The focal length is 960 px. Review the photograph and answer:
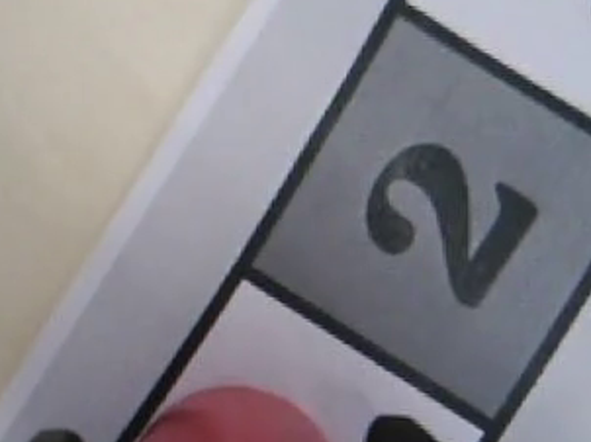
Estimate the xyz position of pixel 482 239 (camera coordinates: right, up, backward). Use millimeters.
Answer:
(28, -3, -152)

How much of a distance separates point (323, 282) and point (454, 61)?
0.039m

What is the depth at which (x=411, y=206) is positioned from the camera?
0.152m

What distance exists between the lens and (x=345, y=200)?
15.1 cm

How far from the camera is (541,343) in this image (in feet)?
0.500

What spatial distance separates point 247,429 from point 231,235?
0.134 ft

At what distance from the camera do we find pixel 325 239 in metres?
0.151

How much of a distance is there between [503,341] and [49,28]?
85 millimetres

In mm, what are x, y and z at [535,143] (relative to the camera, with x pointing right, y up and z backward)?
(36, 12, -153)

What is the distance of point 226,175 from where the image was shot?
150 mm

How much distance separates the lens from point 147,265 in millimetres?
150

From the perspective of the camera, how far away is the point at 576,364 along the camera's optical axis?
0.153 metres

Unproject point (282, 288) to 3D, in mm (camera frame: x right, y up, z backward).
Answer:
(-2, -11, -151)

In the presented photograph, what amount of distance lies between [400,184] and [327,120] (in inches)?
0.59

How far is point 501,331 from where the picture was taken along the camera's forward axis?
15.2 cm

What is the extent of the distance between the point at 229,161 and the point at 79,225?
0.026m

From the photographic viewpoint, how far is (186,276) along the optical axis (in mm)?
150

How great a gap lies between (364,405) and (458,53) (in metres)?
0.056
